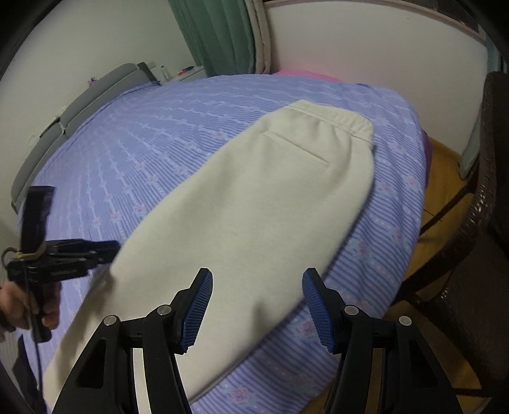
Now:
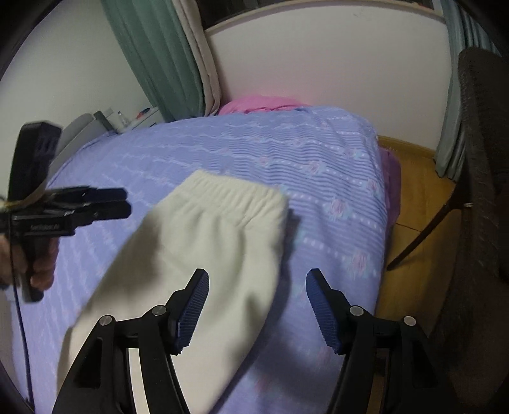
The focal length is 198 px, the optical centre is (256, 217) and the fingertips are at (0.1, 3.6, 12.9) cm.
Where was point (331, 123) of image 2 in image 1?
[388, 98]
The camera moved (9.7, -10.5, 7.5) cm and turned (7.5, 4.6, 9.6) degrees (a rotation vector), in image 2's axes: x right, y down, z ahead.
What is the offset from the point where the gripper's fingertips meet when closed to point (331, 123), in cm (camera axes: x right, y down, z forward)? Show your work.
Same point in image 1: (388, 98)
Lens distortion: too large to triangulate
Depth: about 26.8 cm
Right of the camera: about 11.7 cm
Down from the camera: about -14.8 cm
Offset = (right, down, depth) - fingertips = (11.7, -14.8, 26.8) - (0.1, 3.6, 12.9) = (11.6, -18.4, 13.9) cm
Between the fingers? no
